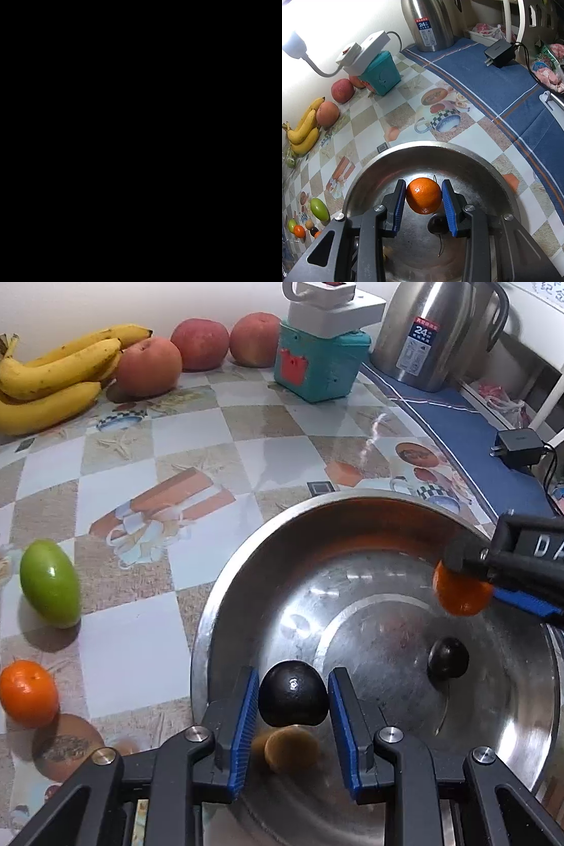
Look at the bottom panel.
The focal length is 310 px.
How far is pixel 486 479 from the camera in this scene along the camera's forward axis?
299 millimetres

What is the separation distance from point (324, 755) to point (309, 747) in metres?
0.02

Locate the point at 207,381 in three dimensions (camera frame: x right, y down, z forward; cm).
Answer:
(-8.7, -21.5, 31.3)

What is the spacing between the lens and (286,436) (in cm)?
26.5

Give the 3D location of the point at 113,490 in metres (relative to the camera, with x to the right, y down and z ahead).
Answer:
(-0.128, -0.058, 0.210)

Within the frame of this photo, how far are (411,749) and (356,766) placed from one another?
15 millimetres

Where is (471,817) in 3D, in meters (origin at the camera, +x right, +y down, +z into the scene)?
(0.043, 0.056, 0.043)

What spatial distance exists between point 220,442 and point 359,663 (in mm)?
203

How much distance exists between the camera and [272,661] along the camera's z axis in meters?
0.16

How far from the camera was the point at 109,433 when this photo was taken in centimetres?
24.3

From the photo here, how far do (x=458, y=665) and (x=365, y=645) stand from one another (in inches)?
2.36

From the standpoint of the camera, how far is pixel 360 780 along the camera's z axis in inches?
2.31

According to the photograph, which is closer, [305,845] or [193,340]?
[305,845]

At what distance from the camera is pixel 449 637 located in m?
0.17

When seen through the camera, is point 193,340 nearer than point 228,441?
No

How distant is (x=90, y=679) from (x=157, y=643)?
1.83 inches

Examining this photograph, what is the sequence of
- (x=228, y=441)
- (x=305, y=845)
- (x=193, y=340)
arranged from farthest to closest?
(x=193, y=340) > (x=228, y=441) > (x=305, y=845)

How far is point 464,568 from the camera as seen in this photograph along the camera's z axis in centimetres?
13.1

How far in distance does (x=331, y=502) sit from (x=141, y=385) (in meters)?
0.24

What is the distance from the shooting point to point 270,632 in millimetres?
170

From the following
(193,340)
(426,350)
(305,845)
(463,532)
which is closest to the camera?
(305,845)

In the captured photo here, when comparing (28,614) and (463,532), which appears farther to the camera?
(463,532)

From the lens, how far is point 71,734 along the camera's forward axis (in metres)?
0.12
